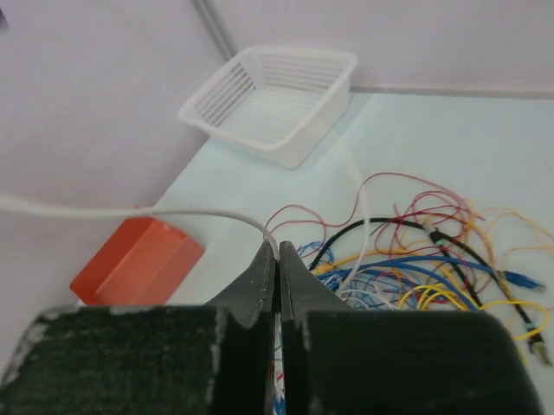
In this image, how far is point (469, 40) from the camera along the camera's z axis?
0.545m

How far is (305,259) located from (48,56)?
0.572 m

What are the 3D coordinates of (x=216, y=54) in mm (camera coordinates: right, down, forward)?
(-163, -396, 859)

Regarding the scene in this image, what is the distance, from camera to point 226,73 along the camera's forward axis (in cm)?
80.8

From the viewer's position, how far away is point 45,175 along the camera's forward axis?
0.633 m

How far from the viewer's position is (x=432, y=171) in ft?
1.751

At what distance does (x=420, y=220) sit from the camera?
493 mm

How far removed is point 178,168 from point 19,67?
369 millimetres

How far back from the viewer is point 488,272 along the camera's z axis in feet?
1.352

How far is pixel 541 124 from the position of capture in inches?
19.92

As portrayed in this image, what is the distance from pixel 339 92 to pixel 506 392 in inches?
25.22

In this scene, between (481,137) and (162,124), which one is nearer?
(481,137)

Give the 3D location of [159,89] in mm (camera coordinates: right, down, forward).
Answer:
(-275, -274, 764)

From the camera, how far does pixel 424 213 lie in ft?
1.625

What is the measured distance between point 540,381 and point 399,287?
0.166 m

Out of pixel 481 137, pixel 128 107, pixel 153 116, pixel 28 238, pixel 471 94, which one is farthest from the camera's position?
pixel 153 116

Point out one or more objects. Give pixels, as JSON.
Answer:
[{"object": "thin white cable", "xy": [173, 211]}]

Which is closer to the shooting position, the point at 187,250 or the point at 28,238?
the point at 187,250
